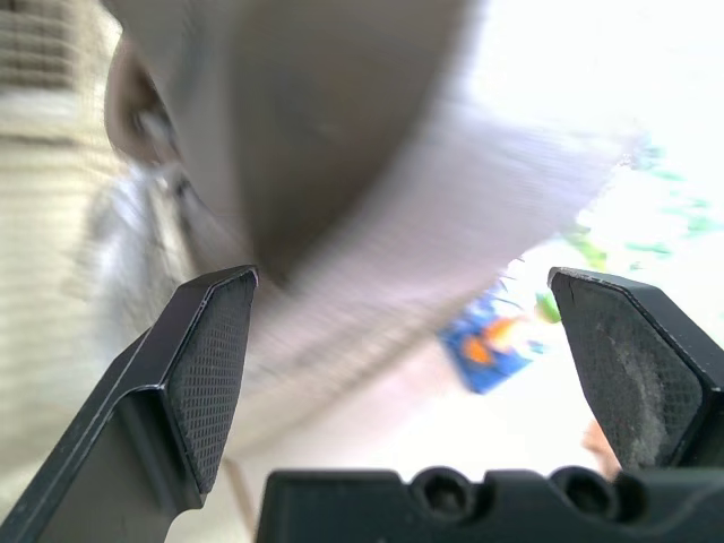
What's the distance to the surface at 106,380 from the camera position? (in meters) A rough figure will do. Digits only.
0.06
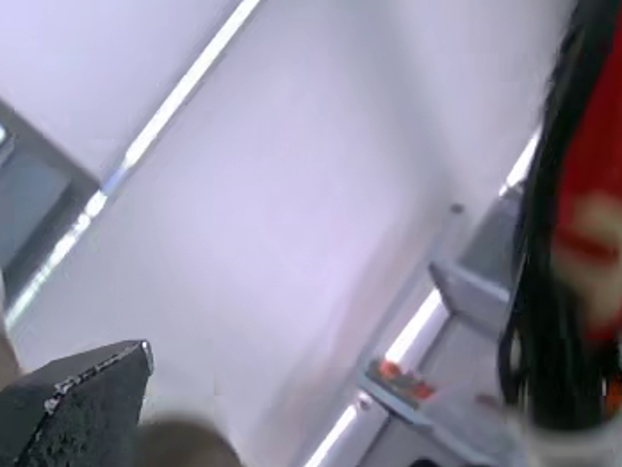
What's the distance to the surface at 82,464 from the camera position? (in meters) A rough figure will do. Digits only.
0.08
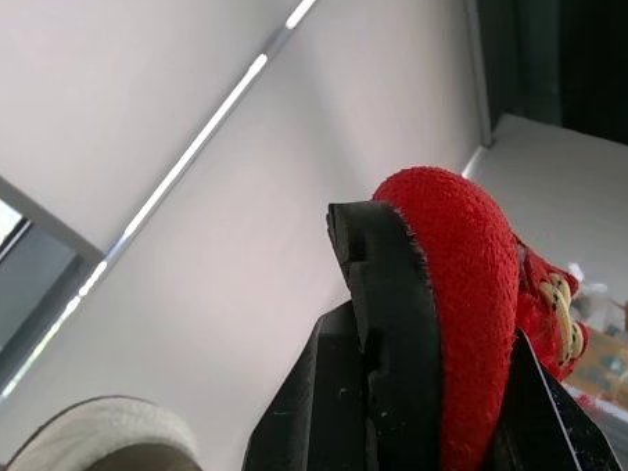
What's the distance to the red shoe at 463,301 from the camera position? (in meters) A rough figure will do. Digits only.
0.06
